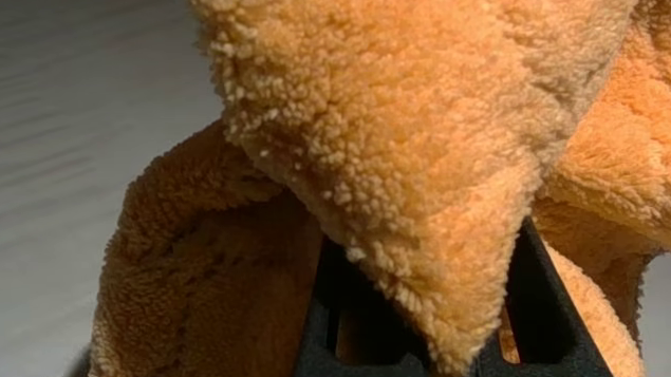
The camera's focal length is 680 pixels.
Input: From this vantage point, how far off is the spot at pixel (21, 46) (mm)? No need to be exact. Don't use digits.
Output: three hundred twenty-two millimetres
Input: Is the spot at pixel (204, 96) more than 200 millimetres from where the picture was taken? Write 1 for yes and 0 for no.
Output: 1
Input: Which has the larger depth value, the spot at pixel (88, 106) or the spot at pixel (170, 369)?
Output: the spot at pixel (88, 106)
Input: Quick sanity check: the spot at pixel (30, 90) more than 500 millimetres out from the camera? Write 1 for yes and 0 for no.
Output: 0
